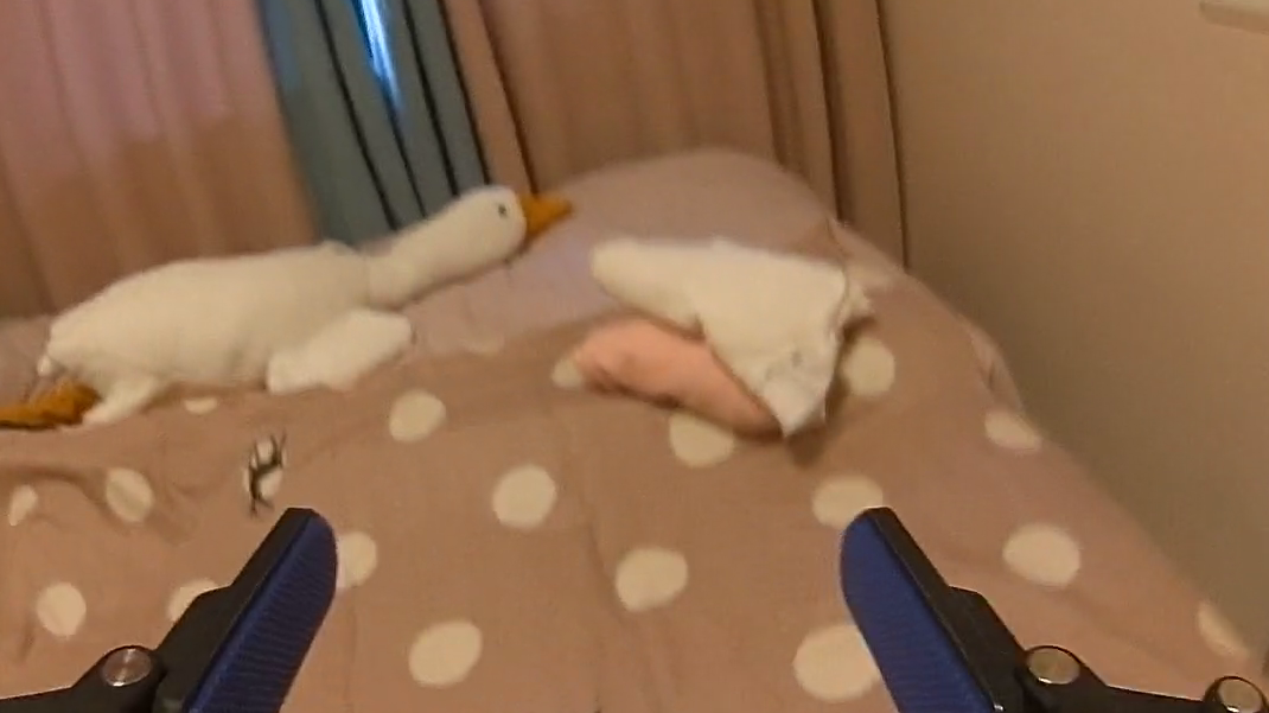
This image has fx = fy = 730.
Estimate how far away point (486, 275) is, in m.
1.21
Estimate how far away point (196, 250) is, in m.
1.50
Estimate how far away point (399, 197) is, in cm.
149.5
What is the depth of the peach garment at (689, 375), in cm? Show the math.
Real span ≈ 19.6 cm
Endpoints: (583, 342), (756, 396)
Span in the image = √((756 - 583)² + (396 - 342)²) = 181 px
Distance from the camera = focal length × real span / span in the image = 730 × 19.6 / 181 = 79.0 cm
